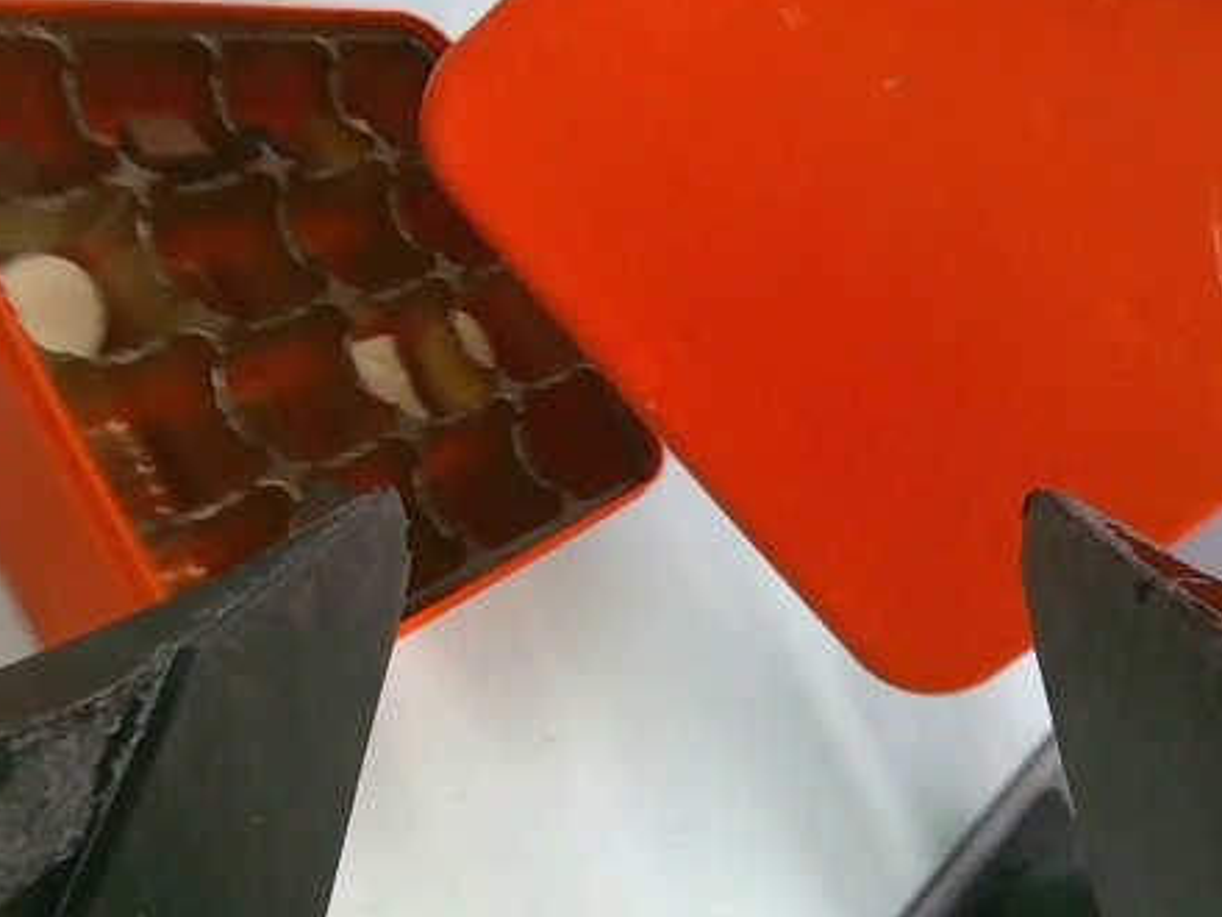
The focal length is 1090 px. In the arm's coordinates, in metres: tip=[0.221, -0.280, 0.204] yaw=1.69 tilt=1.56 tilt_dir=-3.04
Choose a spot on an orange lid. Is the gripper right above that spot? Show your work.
Orange lid: at (1003, 120)
Where the gripper would land: (124, 827)
Error right in the picture ≈ 0.051 m
Error up in the picture ≈ 0.104 m
Picture right, in the arm's axes = (cos(yaw), sin(yaw)) = (cos(1.69), sin(1.69)) = (-0.119, 0.993)
Picture up, in the arm's axes = (-sin(yaw), cos(yaw)) = (-0.993, -0.119)
Move = error right × picture right + error up × picture up = 0.051 × (-0.119, 0.993) + 0.104 × (-0.993, -0.119) = (-0.109, 0.038) m
Goal = tip + move = (0.221, -0.280) + (-0.109, 0.038) = (0.112, -0.242) m
Distance to move = √((-0.109)² + 0.038²) = 0.115 m
Lined up (within 0.02 m)? 0.115 ≥ 0.02, so no
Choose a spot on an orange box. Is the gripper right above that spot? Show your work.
Orange box: at (306, 332)
Where the gripper would land: (124, 827)
Error right in the picture ≈ -0.007 m, after correcting for the viewing angle (in raw pixels, the point is right of the landing spot)
Error up in the picture ≈ 0.128 m
Picture right, in the arm's axes = (cos(yaw), sin(yaw)) = (cos(1.69), sin(1.69)) = (-0.119, 0.993)
Picture up, in the arm's axes = (-sin(yaw), cos(yaw)) = (-0.993, -0.119)
Move = error right × picture right + error up × picture up = -0.007 × (-0.119, 0.993) + 0.128 × (-0.993, -0.119) = (-0.126, -0.022) m
Goal = tip + move = (0.221, -0.280) + (-0.126, -0.022) = (0.095, -0.302) m
Distance to move = √((-0.126)² + (-0.022)²) = 0.128 m
Lined up (within 0.02 m)? 0.128 ≥ 0.02, so no
